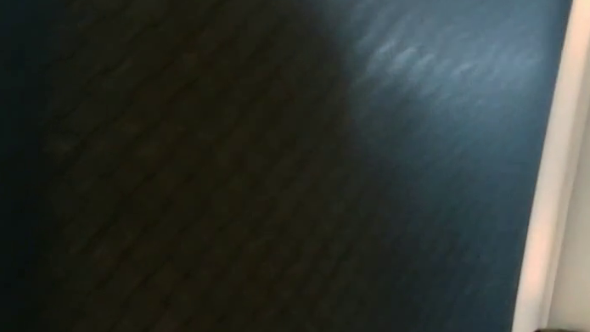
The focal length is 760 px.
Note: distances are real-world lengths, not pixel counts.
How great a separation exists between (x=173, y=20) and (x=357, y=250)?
11.5 cm

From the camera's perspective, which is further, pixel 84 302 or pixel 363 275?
pixel 363 275

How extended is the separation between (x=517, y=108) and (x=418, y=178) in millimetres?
94

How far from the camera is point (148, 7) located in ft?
0.743

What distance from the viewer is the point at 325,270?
281 mm

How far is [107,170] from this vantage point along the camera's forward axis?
21.5 centimetres

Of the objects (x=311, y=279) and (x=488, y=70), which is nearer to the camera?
(x=311, y=279)

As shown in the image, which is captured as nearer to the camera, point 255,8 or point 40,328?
point 40,328

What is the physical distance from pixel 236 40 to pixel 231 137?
3.2 centimetres

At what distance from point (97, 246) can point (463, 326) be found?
0.194 metres

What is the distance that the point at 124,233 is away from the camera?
21.9cm

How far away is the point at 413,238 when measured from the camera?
321mm

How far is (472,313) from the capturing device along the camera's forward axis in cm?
35.3

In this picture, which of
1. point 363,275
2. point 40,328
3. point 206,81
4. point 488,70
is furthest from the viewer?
point 488,70

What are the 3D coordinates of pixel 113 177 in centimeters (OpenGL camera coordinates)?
(-5.1, -0.3, -21.7)

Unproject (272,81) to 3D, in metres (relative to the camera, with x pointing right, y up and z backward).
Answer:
(-0.008, 0.029, -0.263)

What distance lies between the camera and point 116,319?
8.51 inches

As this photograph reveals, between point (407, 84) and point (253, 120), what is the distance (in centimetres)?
8.9

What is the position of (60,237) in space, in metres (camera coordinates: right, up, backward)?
(-0.062, -0.019, -0.205)

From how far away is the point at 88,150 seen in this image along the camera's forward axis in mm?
211

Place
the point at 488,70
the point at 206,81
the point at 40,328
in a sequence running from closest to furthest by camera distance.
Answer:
the point at 40,328 < the point at 206,81 < the point at 488,70

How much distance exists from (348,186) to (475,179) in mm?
94

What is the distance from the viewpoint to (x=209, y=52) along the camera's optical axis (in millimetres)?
243
